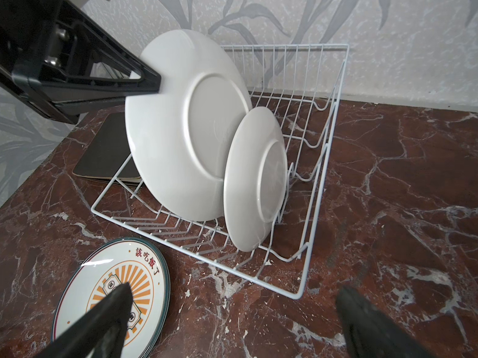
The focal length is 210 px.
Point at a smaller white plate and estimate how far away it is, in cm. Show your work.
Pixel: (256, 178)
Edge pixels: (246, 251), (264, 107)
Size in the image = sqrt((264 - 246)^2 + (251 - 107)^2) = 145 px
Real size ≈ 17.6 cm
Depth = focal length * real size / size in the image = 210 * 17.6 / 145 = 25.5 cm
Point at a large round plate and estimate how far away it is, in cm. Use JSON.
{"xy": [179, 127], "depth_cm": 19.3}
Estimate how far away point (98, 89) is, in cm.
15.6
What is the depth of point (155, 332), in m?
0.308
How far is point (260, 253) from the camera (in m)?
0.358
